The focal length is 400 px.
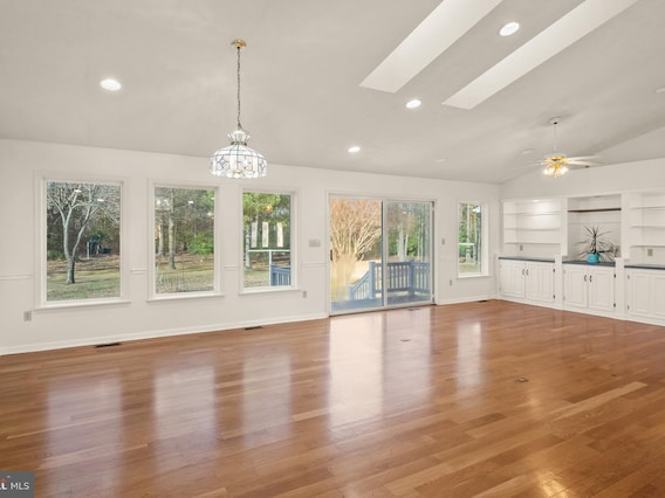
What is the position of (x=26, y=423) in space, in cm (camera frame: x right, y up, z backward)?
(-228, -130, -295)

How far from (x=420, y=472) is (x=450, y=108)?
14.1 ft

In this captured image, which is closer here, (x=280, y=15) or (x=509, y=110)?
(x=280, y=15)

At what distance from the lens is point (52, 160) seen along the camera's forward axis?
4.92 metres

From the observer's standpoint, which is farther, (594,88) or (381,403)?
(594,88)

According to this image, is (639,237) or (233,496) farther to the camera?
(639,237)

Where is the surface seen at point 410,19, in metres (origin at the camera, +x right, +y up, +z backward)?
(0.65, 1.94, -3.37)

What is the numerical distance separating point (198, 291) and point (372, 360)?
2.95m

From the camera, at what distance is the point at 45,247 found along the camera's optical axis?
5019 millimetres

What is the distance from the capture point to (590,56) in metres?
4.29

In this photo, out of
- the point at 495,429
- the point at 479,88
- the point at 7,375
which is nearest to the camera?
the point at 495,429

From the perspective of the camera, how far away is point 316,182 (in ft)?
22.2

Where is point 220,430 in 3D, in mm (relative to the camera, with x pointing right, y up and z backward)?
(-801, -1304, -2854)

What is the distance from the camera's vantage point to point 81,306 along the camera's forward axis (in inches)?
201

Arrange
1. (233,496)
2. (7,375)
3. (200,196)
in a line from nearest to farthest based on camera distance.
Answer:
(233,496), (7,375), (200,196)

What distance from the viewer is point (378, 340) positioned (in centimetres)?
540

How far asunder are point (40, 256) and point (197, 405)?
3.21 metres

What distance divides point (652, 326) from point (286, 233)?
588 centimetres

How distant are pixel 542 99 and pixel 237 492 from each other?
17.9 feet

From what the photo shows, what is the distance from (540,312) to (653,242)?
2133 millimetres

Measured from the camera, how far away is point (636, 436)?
2771 mm

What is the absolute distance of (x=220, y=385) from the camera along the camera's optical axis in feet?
12.3

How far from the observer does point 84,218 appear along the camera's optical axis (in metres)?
5.30
